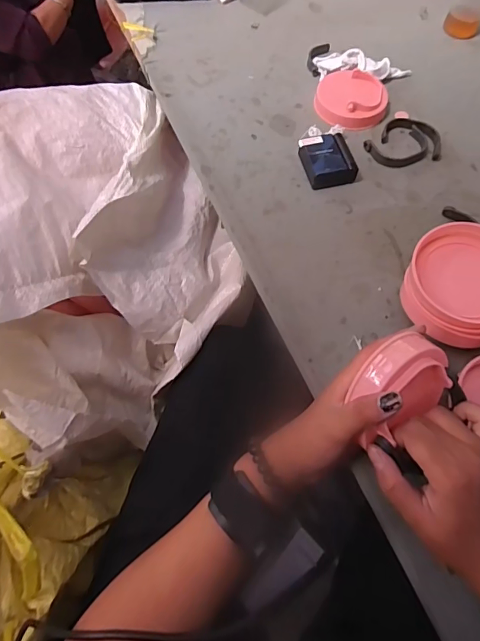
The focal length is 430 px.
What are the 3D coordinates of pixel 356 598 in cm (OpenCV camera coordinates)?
(11.7, 26.9, 47.6)

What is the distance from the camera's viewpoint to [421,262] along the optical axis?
1.278ft

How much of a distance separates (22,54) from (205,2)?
0.605 meters

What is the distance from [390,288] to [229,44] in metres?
0.452

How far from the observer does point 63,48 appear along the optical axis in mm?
1040

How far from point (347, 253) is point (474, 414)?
8.02 inches

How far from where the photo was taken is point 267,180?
19.80 inches

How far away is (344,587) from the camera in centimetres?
48.2

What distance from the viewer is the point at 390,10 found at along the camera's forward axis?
62.6 cm

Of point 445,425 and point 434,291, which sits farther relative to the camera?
point 434,291

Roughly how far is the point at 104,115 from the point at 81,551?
52.1 centimetres

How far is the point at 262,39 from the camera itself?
599mm

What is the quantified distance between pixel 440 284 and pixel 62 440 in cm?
38.2

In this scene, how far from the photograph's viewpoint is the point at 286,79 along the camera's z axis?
56.6 centimetres

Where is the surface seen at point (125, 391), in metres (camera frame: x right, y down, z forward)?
(-0.143, 0.083, 0.565)

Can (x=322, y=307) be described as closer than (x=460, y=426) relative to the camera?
No

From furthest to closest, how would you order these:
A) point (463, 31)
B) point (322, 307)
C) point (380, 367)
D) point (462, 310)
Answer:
point (463, 31)
point (322, 307)
point (462, 310)
point (380, 367)

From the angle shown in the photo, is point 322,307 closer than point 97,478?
Yes

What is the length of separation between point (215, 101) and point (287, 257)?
0.263 m

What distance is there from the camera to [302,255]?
464 millimetres

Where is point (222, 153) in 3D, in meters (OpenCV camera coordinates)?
(-0.021, -0.214, 0.517)

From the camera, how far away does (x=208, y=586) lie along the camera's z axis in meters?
0.344

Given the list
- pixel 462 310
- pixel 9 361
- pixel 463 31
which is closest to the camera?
pixel 462 310
